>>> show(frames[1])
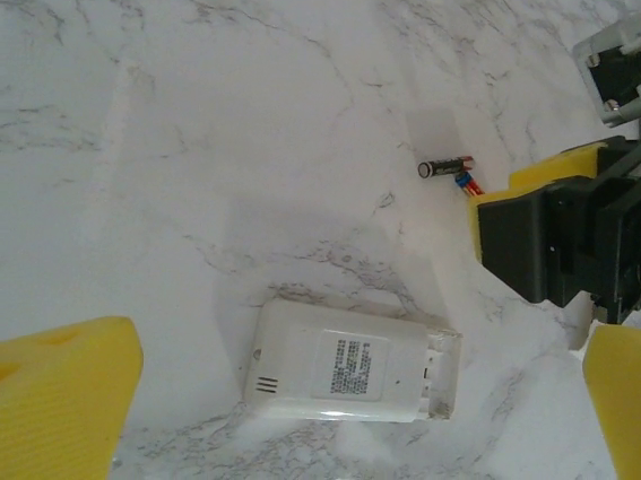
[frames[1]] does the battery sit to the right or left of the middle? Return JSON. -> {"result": "right"}
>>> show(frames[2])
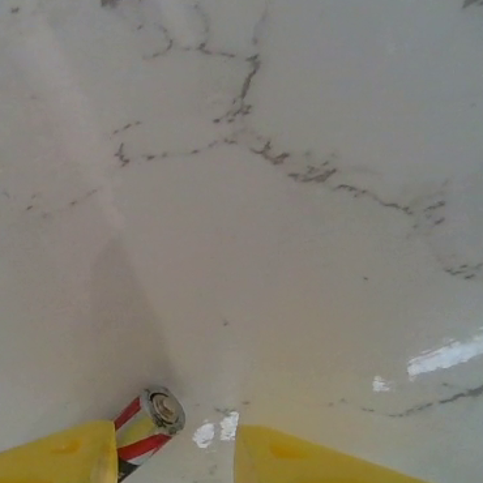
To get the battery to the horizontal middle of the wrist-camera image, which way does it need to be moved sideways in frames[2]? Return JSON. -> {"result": "right"}
